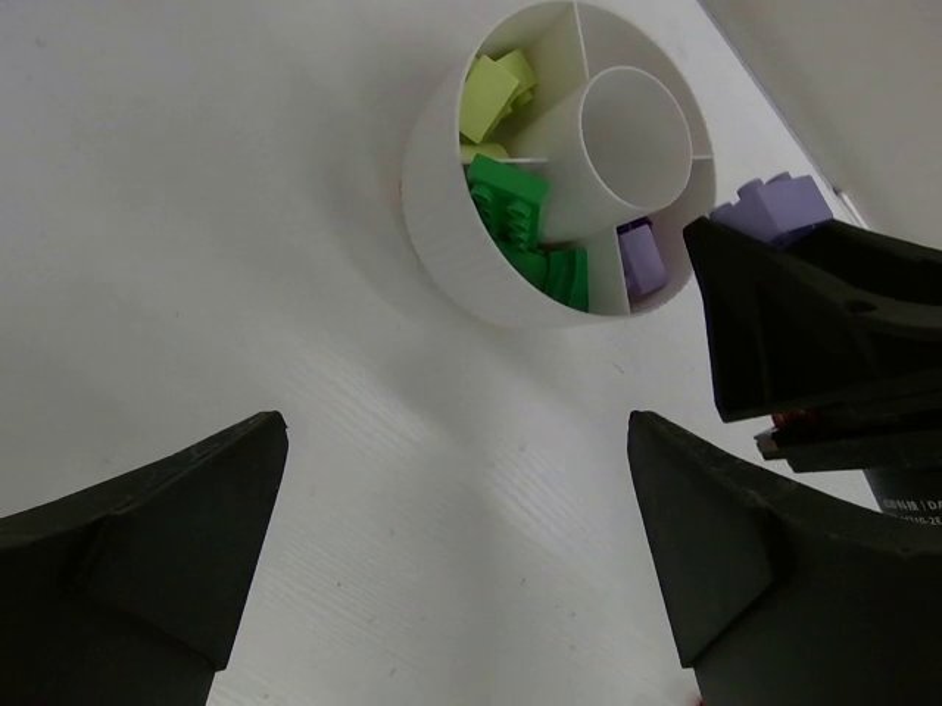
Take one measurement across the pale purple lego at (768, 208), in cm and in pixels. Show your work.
Physical span ≈ 2.5 cm
Opposite edges: (753, 179), (784, 240)
Apparent span = √((784 - 753)² + (240 - 179)²) = 68 px
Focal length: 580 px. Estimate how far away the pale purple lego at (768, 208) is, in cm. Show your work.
Depth = focal length · physical span / apparent span = 580 · 2.5 / 68 = 21.3 cm
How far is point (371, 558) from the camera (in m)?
0.301
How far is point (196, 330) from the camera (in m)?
0.269
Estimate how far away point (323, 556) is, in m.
0.290
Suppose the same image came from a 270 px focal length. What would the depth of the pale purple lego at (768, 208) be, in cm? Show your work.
Depth = focal length · physical span / apparent span = 270 · 2.5 / 68 = 9.9 cm
